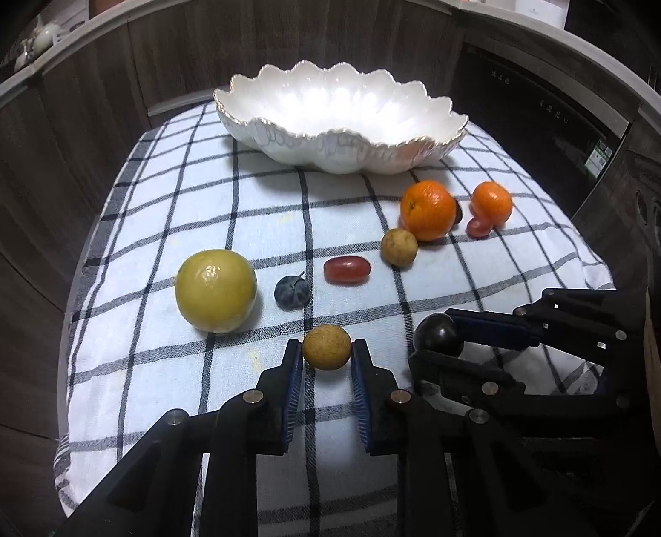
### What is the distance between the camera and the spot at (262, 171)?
23.4 centimeters

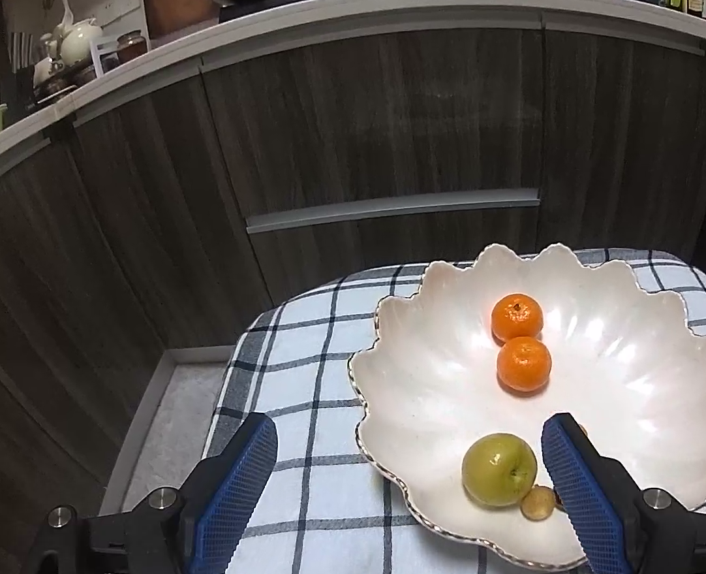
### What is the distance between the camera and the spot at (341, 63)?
58.5 centimeters

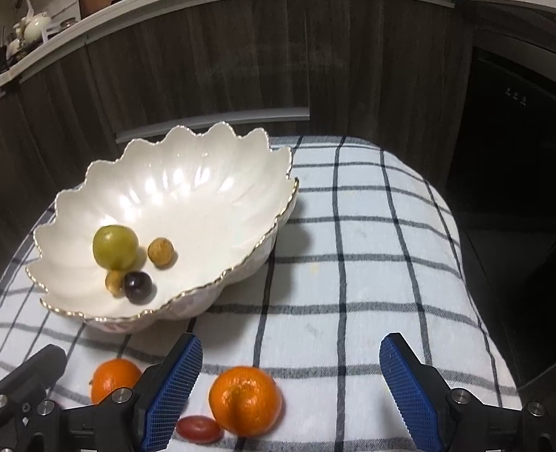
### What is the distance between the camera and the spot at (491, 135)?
48.0 centimeters

